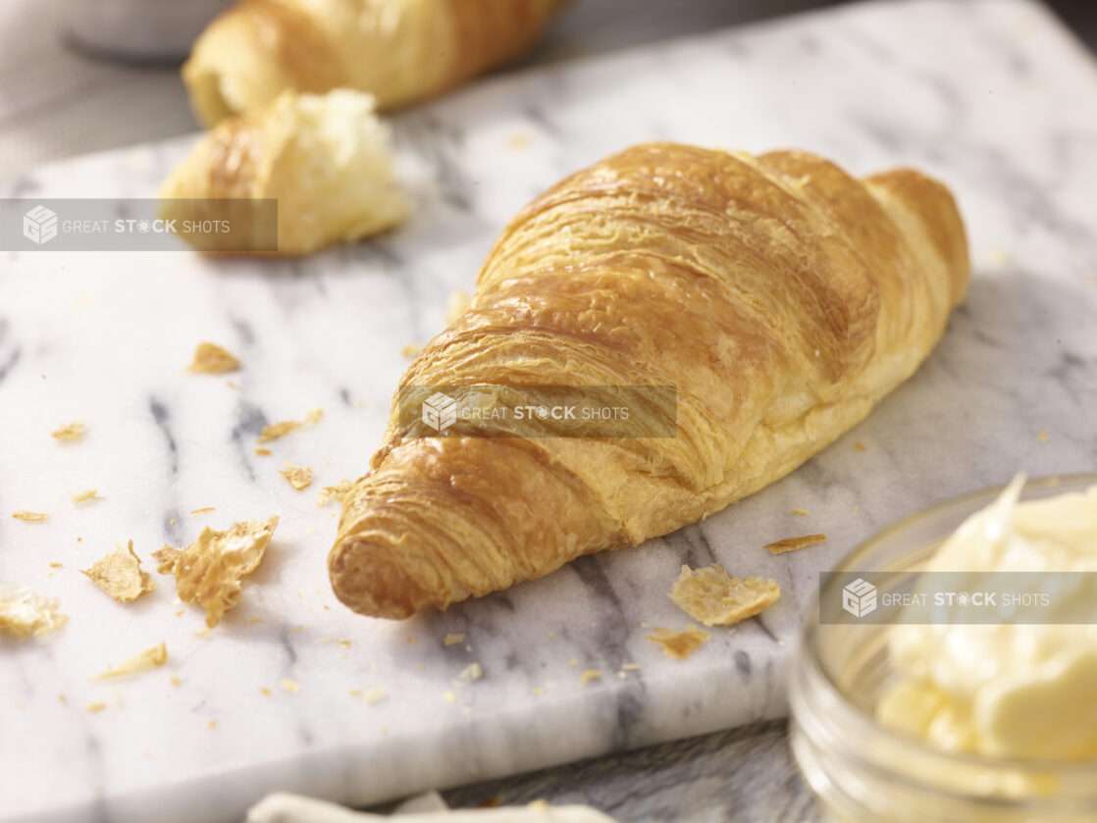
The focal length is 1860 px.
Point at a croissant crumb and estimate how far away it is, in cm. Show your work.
Pixel: (722, 594)
Edges: (670, 592), (778, 597)
Span in pixels = sqrt((778 - 670)**2 + (597 - 592)**2) = 108 px
Actual span ~ 1.9 cm
Depth = focal length * actual span / span in pixels = 1860 * 1.9 / 108 = 32.7 cm
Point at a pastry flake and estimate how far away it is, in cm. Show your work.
Pixel: (217, 565)
Edges: (178, 593), (278, 519)
Span in pixels = sqrt((278 - 178)**2 + (593 - 519)**2) = 124 px
Actual span ~ 2.2 cm
Depth = focal length * actual span / span in pixels = 1860 * 2.2 / 124 = 33.0 cm
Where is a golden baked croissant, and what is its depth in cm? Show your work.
Pixel: (652, 311)
Edges: (333, 565), (938, 183)
Span in pixels = sqrt((938 - 333)**2 + (565 - 183)**2) = 716 px
Actual span ~ 13.1 cm
Depth = focal length * actual span / span in pixels = 1860 * 13.1 / 716 = 34.0 cm
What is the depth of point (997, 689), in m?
0.256
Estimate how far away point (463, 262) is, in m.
0.426
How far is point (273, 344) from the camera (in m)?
0.398
